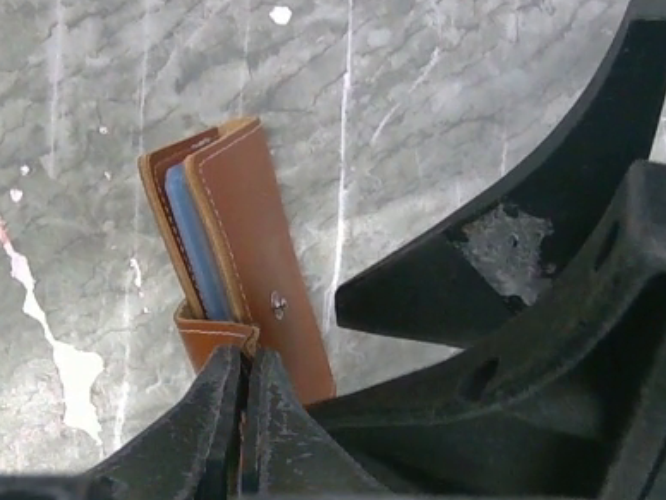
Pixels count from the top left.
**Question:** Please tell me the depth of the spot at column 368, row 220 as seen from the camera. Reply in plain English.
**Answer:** It's 0.271 m away.

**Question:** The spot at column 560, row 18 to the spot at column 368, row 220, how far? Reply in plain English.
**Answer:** That's roughly 0.121 m.

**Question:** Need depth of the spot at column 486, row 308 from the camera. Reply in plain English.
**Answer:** The spot at column 486, row 308 sits about 0.209 m away.

